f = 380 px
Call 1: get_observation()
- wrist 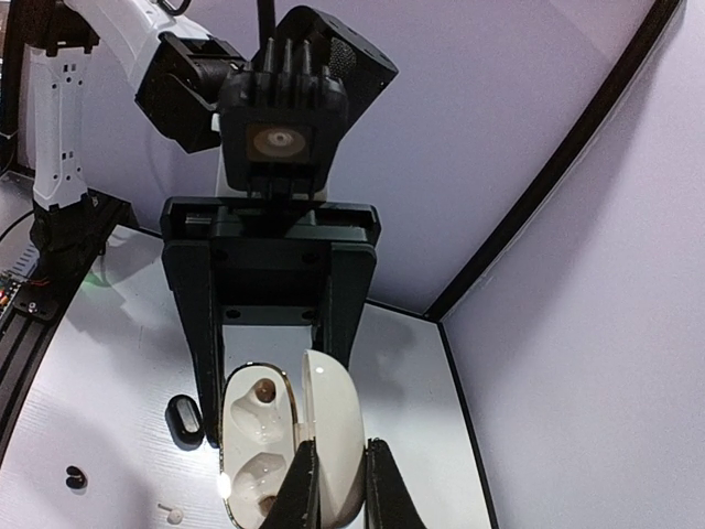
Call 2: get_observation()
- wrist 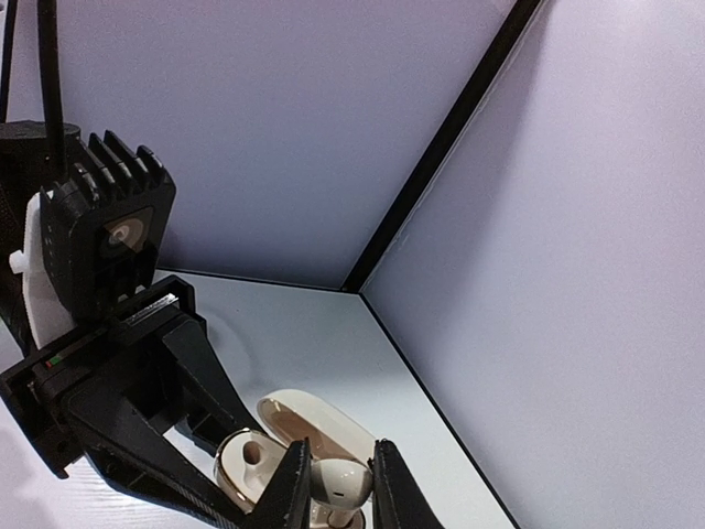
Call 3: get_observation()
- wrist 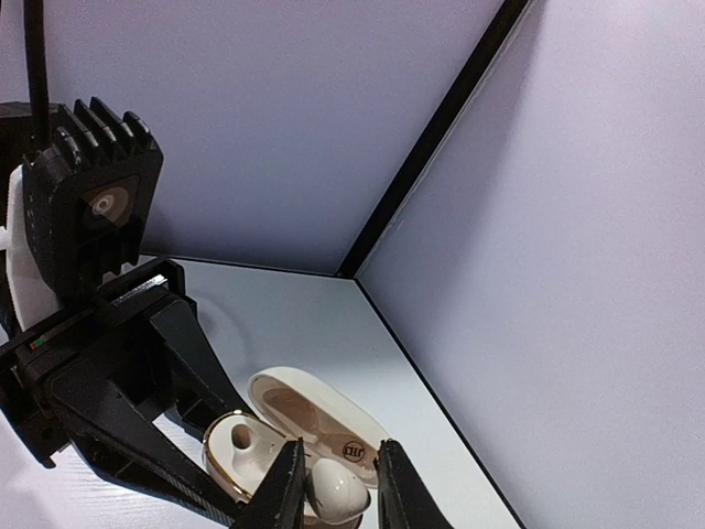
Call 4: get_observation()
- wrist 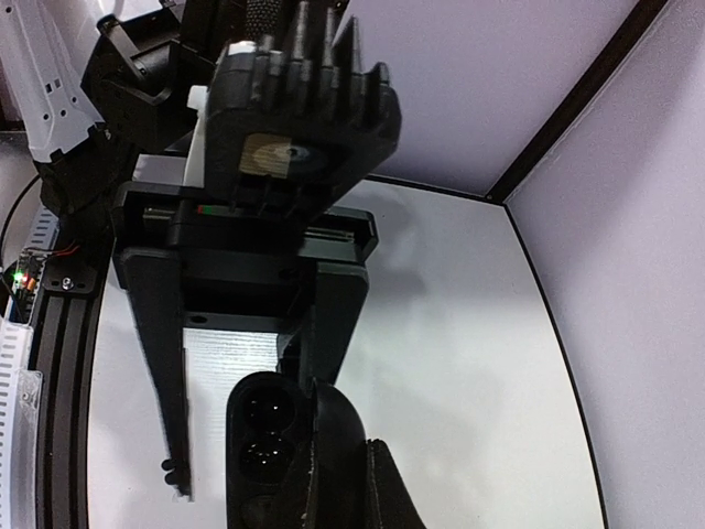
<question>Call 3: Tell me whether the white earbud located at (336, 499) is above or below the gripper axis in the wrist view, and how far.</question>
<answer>Down: 0.003m.</answer>
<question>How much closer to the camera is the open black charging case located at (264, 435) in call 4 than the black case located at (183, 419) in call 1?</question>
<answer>0.307m.</answer>
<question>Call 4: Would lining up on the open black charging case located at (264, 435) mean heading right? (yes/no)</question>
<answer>No.</answer>
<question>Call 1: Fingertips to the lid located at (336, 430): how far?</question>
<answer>Roughly 0.010m.</answer>
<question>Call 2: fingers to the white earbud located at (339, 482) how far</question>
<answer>Roughly 0.012m.</answer>
